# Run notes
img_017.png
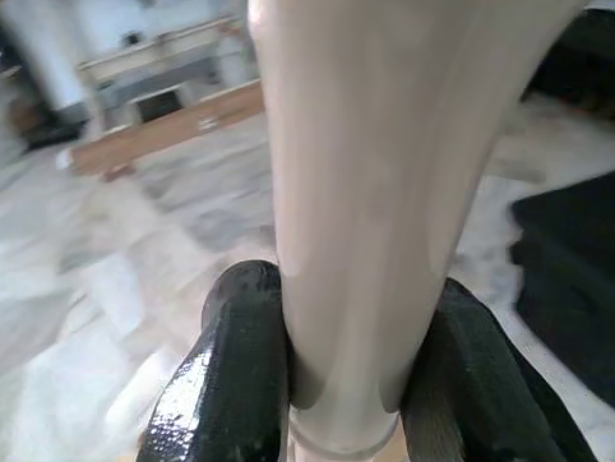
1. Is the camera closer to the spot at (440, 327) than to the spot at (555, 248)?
Yes
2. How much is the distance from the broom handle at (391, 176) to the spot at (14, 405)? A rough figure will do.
~128 cm
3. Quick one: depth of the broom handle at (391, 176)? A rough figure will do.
Roughly 6 cm from the viewpoint.
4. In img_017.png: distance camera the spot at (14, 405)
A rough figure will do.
It's about 109 cm away.
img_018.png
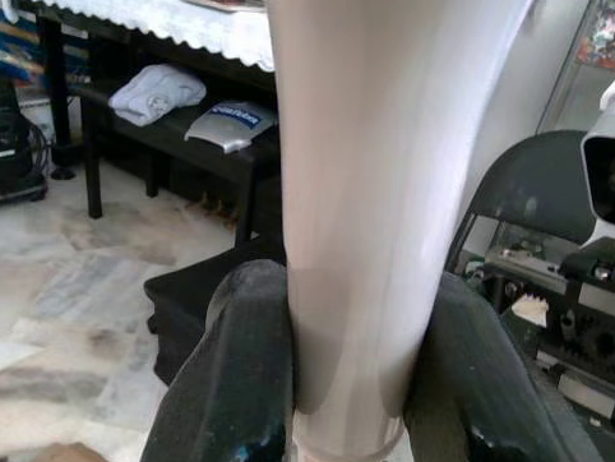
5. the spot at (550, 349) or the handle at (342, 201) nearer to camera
The handle at (342, 201) is nearer the lens.
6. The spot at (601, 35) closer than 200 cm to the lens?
Yes
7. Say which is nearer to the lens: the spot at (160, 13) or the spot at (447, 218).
The spot at (447, 218) is closest.
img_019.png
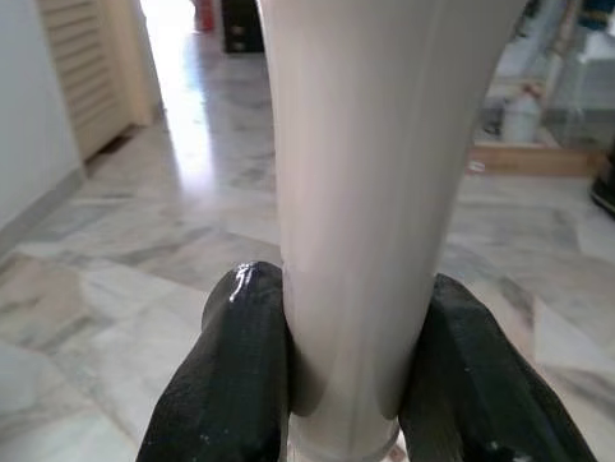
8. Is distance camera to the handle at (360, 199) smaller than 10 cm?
Yes
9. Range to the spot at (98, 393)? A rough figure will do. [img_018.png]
110 cm, roughly.
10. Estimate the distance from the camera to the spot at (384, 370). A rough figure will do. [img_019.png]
8 cm.
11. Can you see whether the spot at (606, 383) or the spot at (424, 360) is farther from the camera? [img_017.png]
The spot at (606, 383) sits farther back.
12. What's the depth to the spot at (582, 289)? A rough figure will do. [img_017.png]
The depth is 81 cm.
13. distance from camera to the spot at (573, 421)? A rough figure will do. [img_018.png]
It's about 6 cm away.
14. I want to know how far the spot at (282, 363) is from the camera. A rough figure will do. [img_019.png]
Depth: 7 cm.
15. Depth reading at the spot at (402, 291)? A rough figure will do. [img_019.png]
Looks like 7 cm.
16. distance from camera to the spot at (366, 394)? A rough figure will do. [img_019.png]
About 8 cm from the camera.
